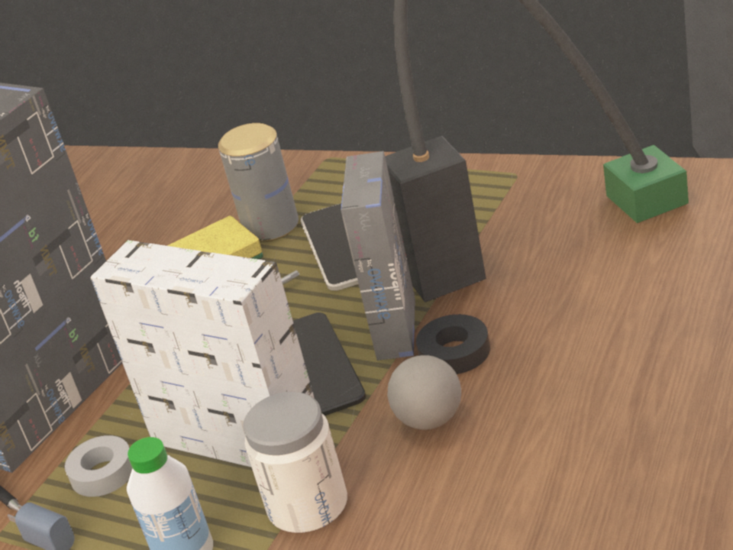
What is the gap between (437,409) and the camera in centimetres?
120.0

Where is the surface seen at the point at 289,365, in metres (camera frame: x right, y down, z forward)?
(-0.068, 0.079, 1.185)

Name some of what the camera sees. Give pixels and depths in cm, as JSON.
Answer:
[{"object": "plug", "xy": [43, 527], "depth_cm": 117.6}]

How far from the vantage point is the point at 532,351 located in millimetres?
1299

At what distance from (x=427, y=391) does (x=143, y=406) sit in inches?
10.62

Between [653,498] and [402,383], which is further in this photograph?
[402,383]

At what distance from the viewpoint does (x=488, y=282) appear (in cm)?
140.5

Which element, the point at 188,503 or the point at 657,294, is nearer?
the point at 188,503

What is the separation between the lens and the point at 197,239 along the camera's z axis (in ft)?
5.024

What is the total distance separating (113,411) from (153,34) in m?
2.845

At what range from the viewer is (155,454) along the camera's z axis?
3.598 ft

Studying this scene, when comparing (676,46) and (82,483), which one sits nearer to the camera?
(82,483)

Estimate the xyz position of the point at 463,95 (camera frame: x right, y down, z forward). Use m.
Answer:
(0.239, -0.445, 3.361)

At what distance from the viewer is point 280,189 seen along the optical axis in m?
1.518

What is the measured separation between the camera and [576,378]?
4.120ft

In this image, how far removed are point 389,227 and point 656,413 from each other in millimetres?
296

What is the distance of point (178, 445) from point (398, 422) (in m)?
0.209

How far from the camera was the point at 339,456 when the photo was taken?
1231 millimetres
